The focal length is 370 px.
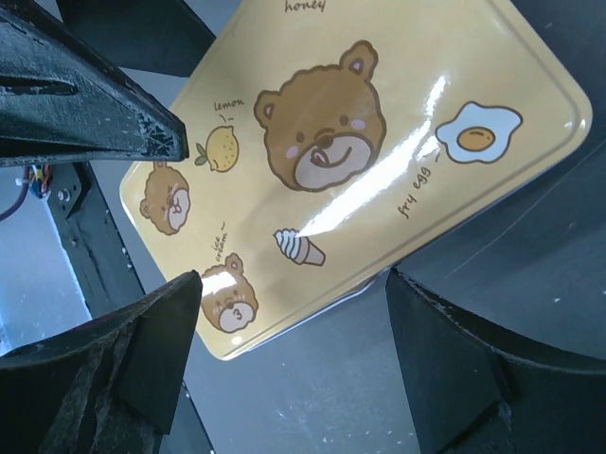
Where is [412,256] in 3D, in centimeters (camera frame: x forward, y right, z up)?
(18.7, 5.5, -1.3)

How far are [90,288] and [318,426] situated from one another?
301 millimetres

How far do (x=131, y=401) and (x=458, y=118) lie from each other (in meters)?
0.117

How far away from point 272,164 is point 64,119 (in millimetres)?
72

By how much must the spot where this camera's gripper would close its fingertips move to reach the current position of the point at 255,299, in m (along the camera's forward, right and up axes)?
(0.021, -0.018, -0.011)

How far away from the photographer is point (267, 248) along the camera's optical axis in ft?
0.525

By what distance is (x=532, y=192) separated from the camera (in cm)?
15.1

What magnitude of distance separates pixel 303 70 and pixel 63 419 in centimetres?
12.3

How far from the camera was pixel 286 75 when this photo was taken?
13.9 cm

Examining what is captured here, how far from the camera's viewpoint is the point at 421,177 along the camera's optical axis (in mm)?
120

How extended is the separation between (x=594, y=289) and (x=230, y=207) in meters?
0.152

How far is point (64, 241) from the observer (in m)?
0.429

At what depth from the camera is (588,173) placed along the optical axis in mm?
139

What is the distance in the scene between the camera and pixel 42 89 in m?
0.107

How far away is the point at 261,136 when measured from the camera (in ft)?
0.495

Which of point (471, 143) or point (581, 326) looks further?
point (581, 326)

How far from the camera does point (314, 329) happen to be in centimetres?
23.4

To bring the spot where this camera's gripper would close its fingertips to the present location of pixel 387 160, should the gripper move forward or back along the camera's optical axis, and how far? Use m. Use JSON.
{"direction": "back", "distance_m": 0.024}

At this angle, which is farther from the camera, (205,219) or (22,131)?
(205,219)

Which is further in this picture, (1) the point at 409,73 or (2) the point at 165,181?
(2) the point at 165,181

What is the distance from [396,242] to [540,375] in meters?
0.076

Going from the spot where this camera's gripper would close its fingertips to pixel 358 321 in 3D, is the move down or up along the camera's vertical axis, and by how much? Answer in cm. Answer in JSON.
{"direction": "down", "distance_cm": 3.2}

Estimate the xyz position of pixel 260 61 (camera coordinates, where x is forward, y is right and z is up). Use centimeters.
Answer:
(14.3, -1.6, 6.5)

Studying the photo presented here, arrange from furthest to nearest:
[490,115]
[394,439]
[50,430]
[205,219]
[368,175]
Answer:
[394,439]
[205,219]
[368,175]
[490,115]
[50,430]

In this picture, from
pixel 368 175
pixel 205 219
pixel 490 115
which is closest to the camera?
pixel 490 115

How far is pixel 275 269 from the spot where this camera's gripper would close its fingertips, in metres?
0.014

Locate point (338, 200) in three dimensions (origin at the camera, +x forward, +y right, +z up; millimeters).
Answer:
(138, 13, 11)
